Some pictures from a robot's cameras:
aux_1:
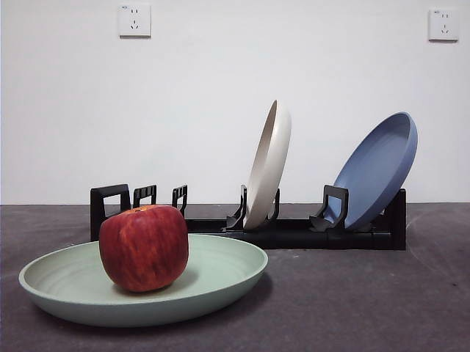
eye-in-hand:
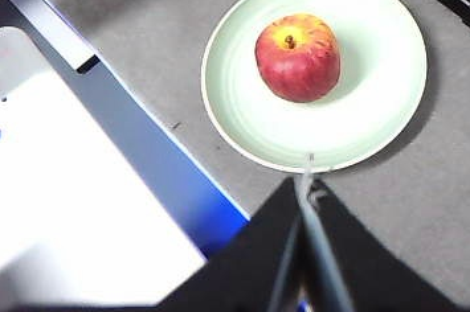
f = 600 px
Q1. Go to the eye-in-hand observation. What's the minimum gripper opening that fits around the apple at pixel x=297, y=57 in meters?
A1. 0.067 meters

